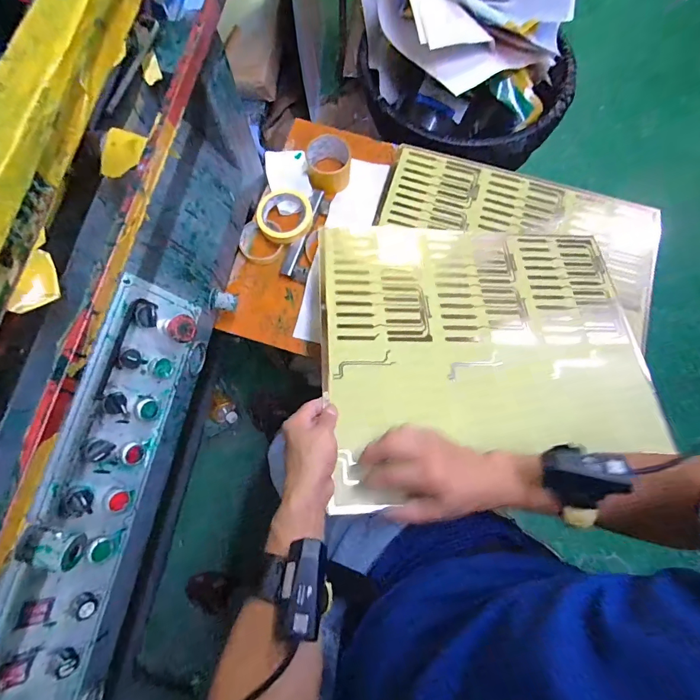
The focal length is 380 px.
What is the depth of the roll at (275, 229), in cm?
68.2
